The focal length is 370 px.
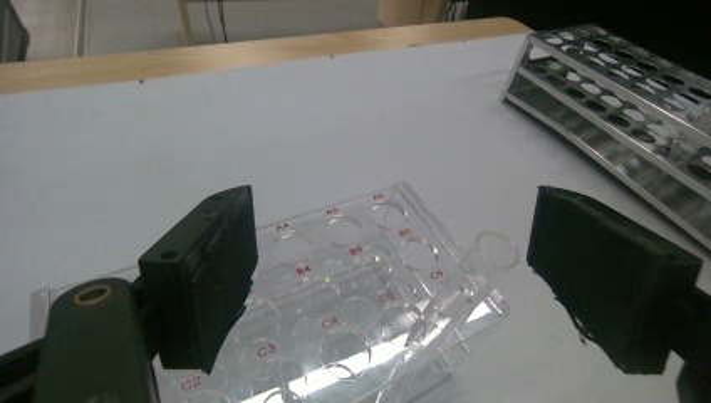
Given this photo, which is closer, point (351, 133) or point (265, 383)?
point (265, 383)

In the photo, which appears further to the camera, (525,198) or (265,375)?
(525,198)

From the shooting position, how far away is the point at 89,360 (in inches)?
1.87

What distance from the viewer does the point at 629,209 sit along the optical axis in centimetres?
30.0

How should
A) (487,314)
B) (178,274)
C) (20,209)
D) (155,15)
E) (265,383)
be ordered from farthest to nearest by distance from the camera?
1. (155,15)
2. (20,209)
3. (487,314)
4. (265,383)
5. (178,274)

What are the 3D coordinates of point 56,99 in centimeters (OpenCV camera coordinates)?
(-25.5, -8.7, 30.7)

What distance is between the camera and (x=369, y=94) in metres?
0.37

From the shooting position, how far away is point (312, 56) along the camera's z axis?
0.45 meters

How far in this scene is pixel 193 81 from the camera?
35.1 centimetres

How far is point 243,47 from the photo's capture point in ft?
1.47

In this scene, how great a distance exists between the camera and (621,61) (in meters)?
0.33

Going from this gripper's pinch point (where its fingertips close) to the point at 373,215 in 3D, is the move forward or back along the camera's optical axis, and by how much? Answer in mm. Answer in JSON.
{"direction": "forward", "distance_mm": 59}

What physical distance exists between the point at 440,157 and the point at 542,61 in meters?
0.16

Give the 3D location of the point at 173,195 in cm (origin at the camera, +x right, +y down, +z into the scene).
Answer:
(-12.7, -0.4, 25.4)

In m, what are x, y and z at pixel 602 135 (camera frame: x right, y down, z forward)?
(0.225, -0.061, 0.329)

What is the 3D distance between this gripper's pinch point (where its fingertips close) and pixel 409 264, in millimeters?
51

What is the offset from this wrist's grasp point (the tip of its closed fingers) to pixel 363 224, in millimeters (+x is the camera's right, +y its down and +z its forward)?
(-6, 8, 55)

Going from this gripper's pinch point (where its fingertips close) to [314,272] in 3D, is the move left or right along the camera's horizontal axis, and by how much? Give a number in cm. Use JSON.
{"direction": "left", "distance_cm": 2.6}

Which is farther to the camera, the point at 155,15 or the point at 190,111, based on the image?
the point at 155,15

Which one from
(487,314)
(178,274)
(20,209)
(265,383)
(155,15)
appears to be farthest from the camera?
(155,15)

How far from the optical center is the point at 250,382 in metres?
0.12

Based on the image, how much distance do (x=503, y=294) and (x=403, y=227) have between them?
10.9cm

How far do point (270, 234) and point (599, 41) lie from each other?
38.3 cm

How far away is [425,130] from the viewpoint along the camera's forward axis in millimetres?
343

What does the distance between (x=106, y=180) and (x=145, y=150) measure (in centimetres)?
3.8

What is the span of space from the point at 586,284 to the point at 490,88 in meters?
0.38

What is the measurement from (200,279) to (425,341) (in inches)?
3.73
